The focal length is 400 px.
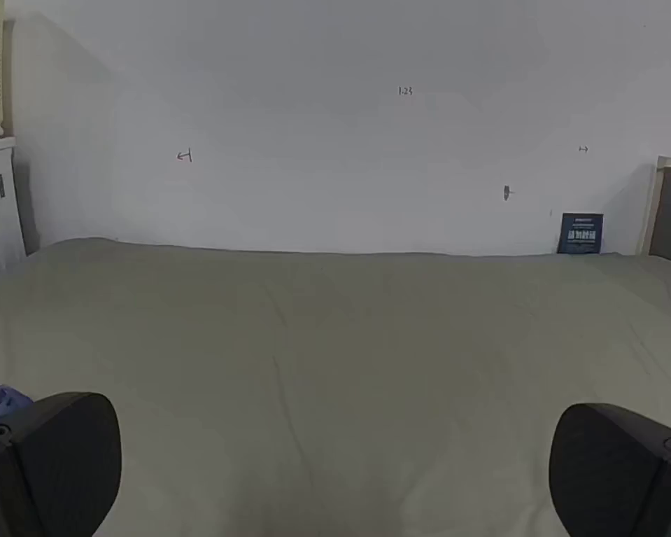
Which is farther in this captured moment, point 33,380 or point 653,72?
point 653,72

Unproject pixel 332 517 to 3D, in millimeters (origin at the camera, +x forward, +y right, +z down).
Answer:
(369, -4, 263)

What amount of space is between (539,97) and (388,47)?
0.485 m

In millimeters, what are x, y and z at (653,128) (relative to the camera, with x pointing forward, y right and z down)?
(1031, 1114, -451)

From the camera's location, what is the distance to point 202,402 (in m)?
0.523

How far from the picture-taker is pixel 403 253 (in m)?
1.146

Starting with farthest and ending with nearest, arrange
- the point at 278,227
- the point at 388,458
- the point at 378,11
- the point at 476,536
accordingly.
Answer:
the point at 278,227
the point at 378,11
the point at 388,458
the point at 476,536

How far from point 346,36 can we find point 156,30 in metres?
0.566

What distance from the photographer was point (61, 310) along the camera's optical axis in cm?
70.4

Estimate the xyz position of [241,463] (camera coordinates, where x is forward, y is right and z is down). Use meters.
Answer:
(0.430, -0.109, 0.232)

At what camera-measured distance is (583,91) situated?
39.51 inches

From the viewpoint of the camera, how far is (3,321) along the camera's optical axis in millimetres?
628

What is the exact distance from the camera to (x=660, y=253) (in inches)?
41.21

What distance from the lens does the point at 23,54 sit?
0.940 m

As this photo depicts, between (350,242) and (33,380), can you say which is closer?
(33,380)

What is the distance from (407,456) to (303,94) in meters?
0.932

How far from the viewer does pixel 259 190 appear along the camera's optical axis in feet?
3.694

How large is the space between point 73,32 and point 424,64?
1113mm

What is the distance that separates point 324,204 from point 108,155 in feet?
2.315

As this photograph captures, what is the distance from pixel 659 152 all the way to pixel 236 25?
1476 mm

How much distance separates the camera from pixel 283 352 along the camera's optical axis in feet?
2.137

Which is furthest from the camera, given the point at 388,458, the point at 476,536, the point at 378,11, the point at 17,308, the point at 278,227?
the point at 278,227

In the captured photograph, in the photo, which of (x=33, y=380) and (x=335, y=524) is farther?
(x=33, y=380)
